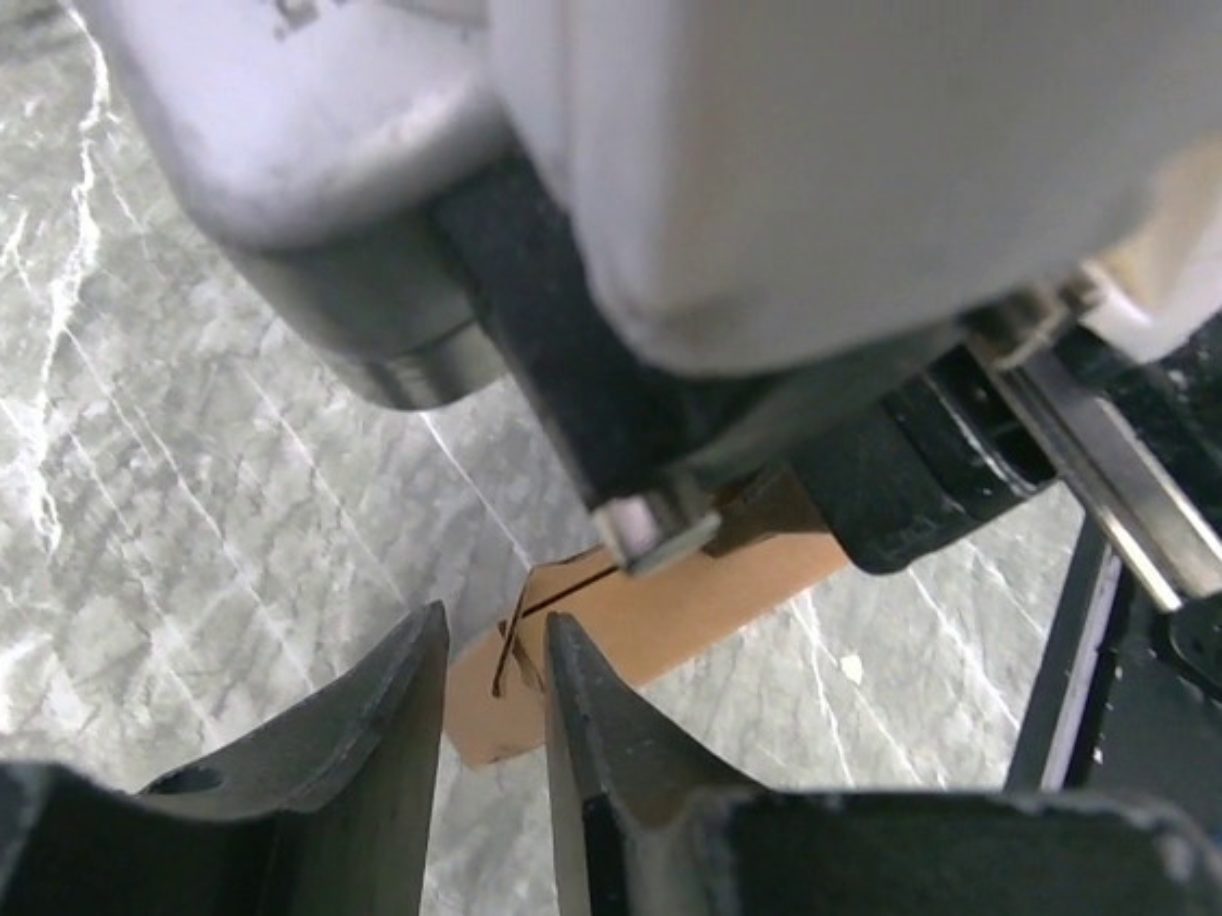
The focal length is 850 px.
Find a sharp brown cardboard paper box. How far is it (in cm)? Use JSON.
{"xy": [656, 619], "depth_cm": 18.3}
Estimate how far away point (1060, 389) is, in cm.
7.3
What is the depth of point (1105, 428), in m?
0.071
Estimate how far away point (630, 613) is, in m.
0.181
